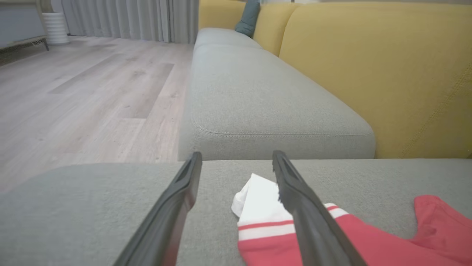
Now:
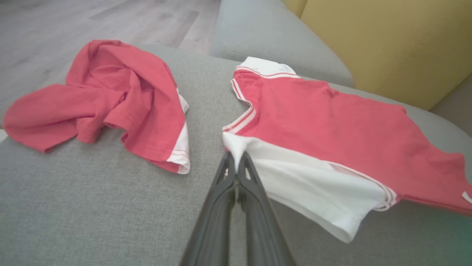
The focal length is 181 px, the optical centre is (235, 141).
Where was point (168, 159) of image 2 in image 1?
out of view
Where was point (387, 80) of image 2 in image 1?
[424, 130]
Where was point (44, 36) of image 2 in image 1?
out of view
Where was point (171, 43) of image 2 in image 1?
[143, 106]
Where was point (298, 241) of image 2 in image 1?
out of view
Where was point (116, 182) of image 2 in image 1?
out of view
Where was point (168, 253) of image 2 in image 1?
out of view
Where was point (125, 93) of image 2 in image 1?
out of view
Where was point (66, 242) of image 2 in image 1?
out of view
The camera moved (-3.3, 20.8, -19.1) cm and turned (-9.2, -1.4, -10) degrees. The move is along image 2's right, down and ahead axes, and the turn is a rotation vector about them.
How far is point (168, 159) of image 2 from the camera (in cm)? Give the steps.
In image 1: out of view, so can't triangulate
Estimated depth ≈ 19.3 cm
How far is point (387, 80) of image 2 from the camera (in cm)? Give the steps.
In image 1: (424, 130)
Lens distortion: too large to triangulate
Estimated depth ≈ 63.1 cm
